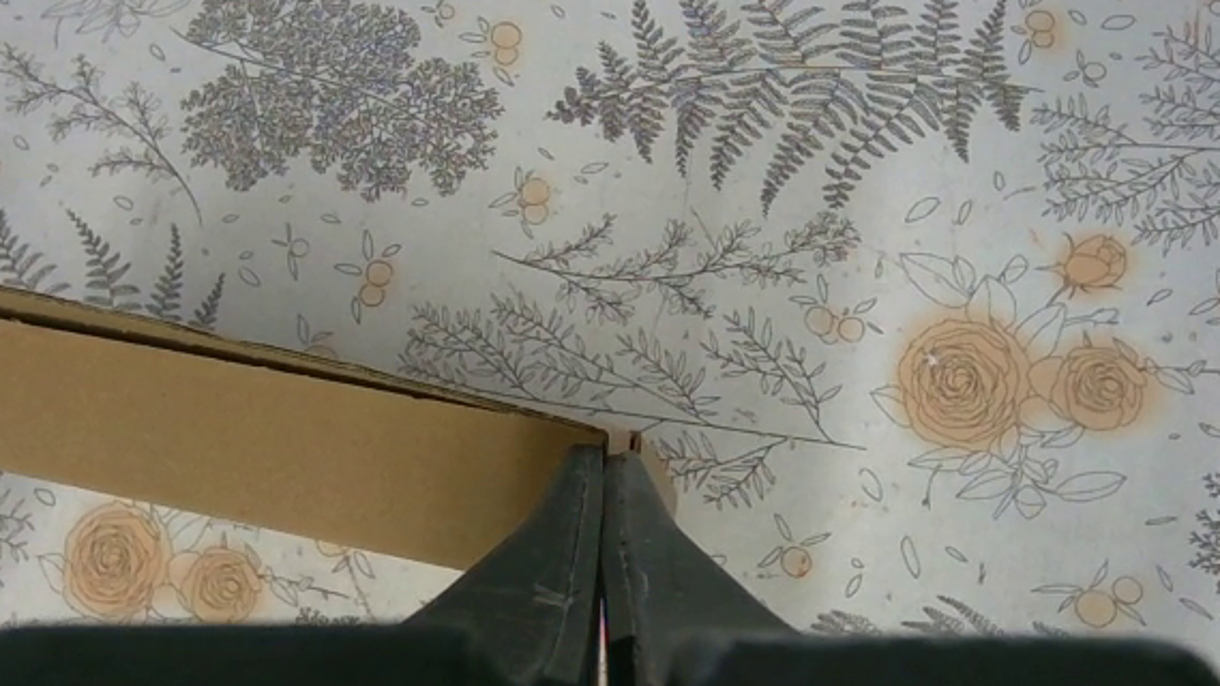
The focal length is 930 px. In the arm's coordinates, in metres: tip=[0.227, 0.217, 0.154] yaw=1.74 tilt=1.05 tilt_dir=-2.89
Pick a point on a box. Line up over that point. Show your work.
Box: pixel (9, 380)
Where the gripper would land: (677, 497)
Error right in the image ≈ -0.123 m
Error up in the image ≈ 0.020 m
Image right, in the arm's axes = (cos(yaw), sin(yaw)) = (cos(1.74), sin(1.74)) = (-0.168, 0.986)
Image up, in the arm's axes = (-sin(yaw), cos(yaw)) = (-0.986, -0.168)
Move = error right × image right + error up × image up = -0.123 × (-0.168, 0.986) + 0.020 × (-0.986, -0.168) = (0.001, -0.125) m
Target = tip + move = (0.227, 0.217) + (0.001, -0.125) = (0.228, 0.092) m
Length of the move = √(0.001² + (-0.125)²) = 0.125 m
Lined up before the move (within 0.02 m)? 0.125 ≥ 0.02, so no
